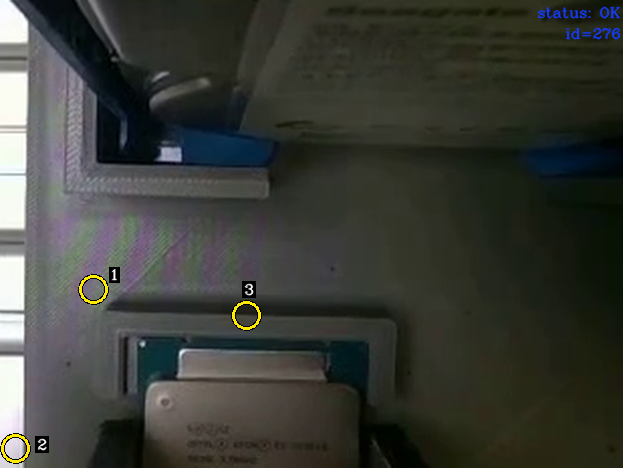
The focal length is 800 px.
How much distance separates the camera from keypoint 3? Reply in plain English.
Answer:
About 0.158 m from the camera.
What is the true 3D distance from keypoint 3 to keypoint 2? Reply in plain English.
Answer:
Close to 0.062 m.
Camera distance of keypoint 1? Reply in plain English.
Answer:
Roughly 0.160 m from the viewpoint.
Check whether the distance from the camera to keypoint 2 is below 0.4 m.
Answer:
Yes.
